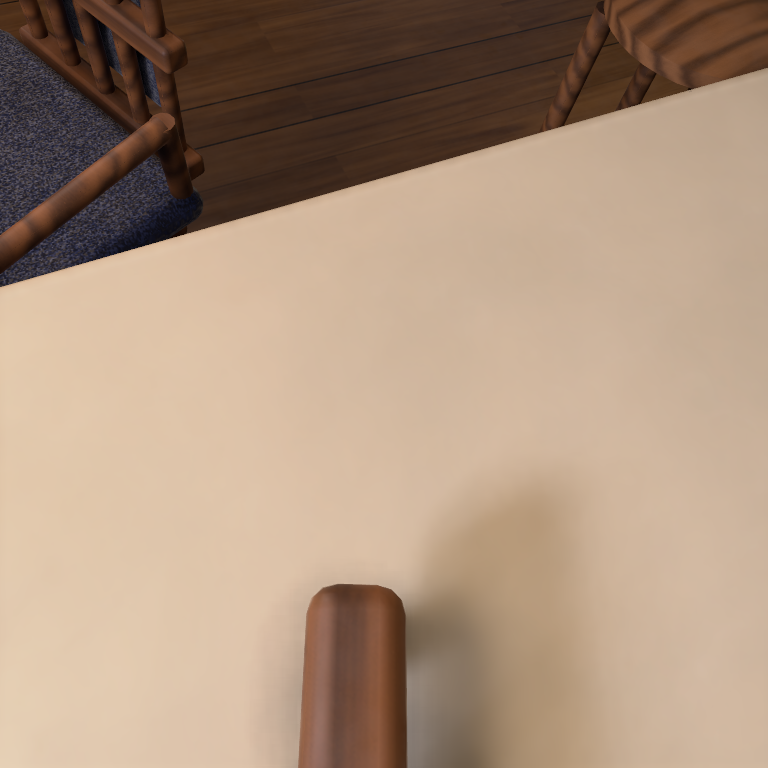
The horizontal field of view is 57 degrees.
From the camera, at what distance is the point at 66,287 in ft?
1.58

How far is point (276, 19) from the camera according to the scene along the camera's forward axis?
6.896 ft

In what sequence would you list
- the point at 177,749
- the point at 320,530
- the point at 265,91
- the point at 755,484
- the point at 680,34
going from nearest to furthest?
1. the point at 177,749
2. the point at 320,530
3. the point at 755,484
4. the point at 680,34
5. the point at 265,91

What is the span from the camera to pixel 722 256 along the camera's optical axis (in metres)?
0.56

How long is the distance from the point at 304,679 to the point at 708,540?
0.885 feet

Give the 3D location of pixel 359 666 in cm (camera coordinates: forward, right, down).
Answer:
(33.1, -1.1, 13.1)

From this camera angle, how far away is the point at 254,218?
1.739 ft

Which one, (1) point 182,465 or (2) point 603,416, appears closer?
(1) point 182,465

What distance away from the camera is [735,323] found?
1.744 ft

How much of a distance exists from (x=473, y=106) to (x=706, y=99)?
4.834 ft

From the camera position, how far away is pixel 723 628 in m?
0.42

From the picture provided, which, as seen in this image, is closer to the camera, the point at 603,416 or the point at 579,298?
the point at 603,416

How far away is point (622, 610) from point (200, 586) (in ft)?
0.81

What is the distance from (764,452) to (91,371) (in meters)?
0.45

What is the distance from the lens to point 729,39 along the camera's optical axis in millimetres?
1185

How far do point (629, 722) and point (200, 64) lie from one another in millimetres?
2021

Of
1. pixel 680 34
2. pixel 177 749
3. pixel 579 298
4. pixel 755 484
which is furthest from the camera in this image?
pixel 680 34

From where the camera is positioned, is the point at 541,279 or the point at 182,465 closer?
the point at 182,465

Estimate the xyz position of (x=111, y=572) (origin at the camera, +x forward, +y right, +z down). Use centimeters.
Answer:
(40.1, -15.3, 10.6)

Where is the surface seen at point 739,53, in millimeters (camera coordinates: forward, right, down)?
(1178, 587, -546)

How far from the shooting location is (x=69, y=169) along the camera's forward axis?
3.691 ft

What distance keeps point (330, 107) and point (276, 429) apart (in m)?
1.70

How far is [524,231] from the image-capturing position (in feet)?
1.81
